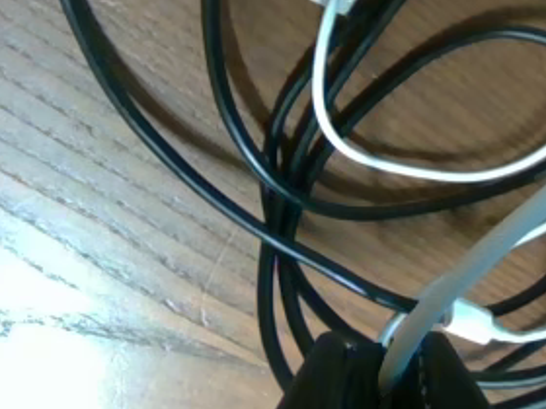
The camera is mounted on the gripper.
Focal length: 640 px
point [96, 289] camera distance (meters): 0.194
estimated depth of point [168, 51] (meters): 0.174
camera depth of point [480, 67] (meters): 0.190
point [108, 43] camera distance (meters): 0.171
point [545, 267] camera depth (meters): 0.220
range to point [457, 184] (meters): 0.203
